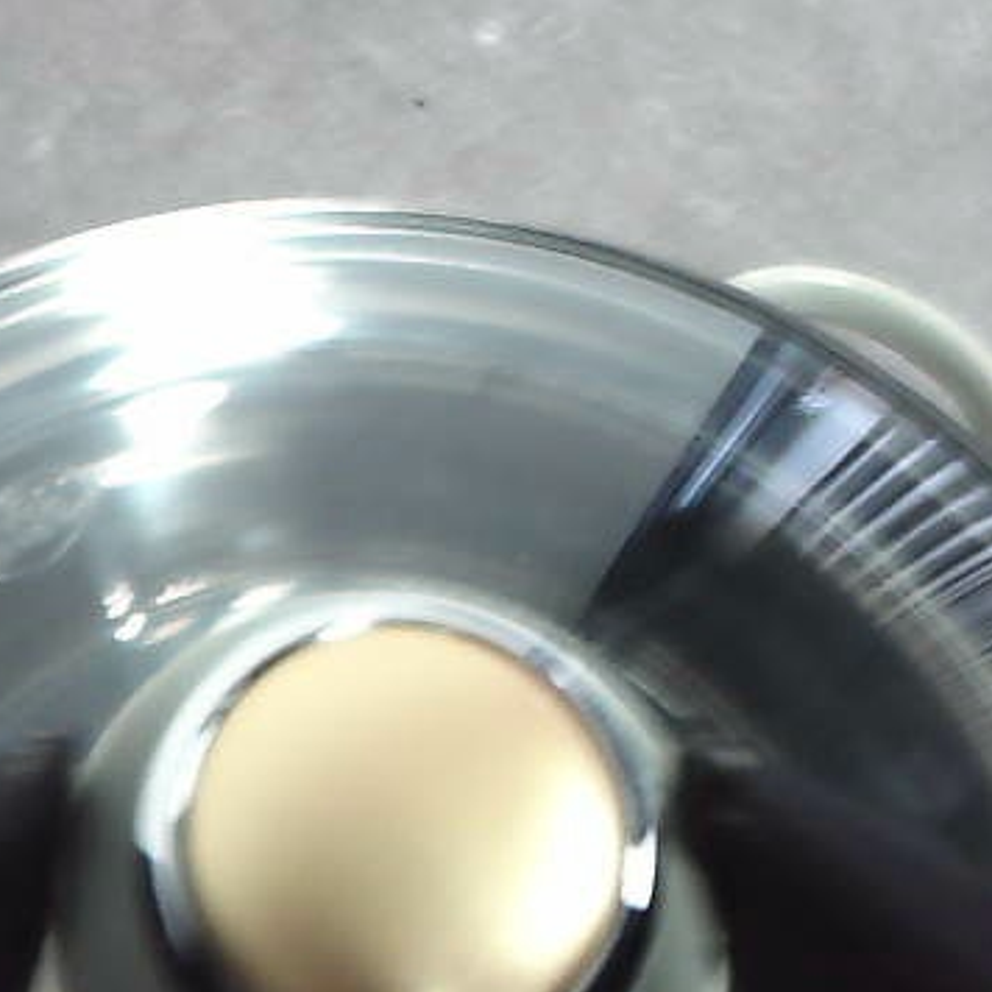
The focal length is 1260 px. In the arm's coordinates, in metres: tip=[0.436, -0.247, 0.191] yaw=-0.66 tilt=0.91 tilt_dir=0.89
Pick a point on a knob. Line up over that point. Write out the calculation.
Knob: pixel (413, 845)
Spot straight below the gripper: (376, 764)
Gap right in the image ≈ 0.003 m
Gap up in the image ≈ -0.013 m
Image right, in the arm's axes = (cos(yaw), sin(yaw)) = (cos(-0.66), sin(-0.66)) = (0.790, -0.613)
Image up, in the arm's axes = (-sin(yaw), cos(yaw)) = (0.613, 0.790)
Move = gap right × image right + gap up × image up = 0.003 × (0.790, -0.613) + (-0.013) × (0.613, 0.790) = (-0.006, -0.012) m
Target = tip + move = (0.436, -0.247) + (-0.006, -0.012) = (0.430, -0.259) m
Length of the move = √((-0.006)² + (-0.012)²) = 0.013 m
Already lined up (within 0.02 m)? 0.013 < 0.02, so yes
